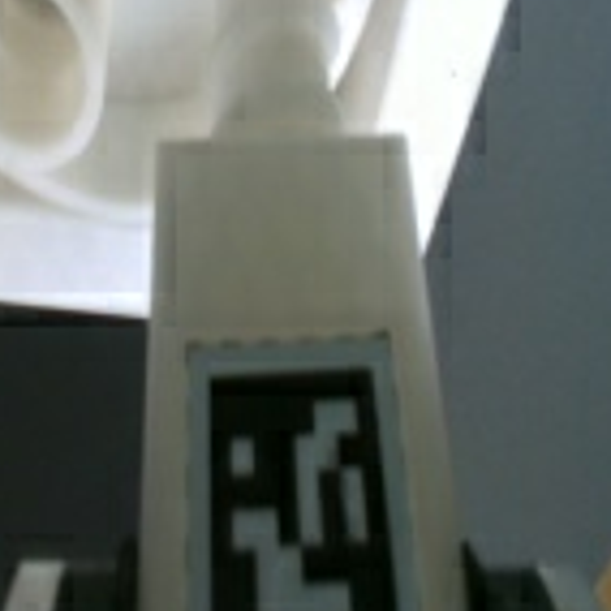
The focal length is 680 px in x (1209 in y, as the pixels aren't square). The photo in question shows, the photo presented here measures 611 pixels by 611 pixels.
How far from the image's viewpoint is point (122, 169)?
156 mm

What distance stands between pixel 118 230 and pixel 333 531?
10.0cm

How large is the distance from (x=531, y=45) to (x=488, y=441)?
0.367ft

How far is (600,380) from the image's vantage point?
0.26 metres

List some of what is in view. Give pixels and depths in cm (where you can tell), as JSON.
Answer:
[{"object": "black-and-white square tag", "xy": [303, 518]}, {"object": "narrower round peg", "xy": [281, 45], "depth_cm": 9.4}, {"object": "white blocky plastic leg", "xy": [290, 273], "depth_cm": 8.2}]

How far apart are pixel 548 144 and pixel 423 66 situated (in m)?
0.07

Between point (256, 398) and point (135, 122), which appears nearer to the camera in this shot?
point (256, 398)

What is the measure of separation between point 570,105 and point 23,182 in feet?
0.48

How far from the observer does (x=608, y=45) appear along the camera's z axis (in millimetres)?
187

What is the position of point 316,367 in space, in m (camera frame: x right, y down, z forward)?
(0.001, 0.004, 0.079)

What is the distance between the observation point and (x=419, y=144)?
0.15 meters

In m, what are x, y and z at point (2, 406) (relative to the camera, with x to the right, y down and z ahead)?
(-0.107, 0.020, 0.233)

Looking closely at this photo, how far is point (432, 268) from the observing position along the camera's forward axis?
0.728 ft

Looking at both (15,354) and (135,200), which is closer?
(135,200)

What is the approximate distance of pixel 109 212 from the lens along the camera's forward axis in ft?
0.51

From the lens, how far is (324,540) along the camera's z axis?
0.243 ft

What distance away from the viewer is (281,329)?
0.263ft

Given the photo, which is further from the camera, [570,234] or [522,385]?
[522,385]
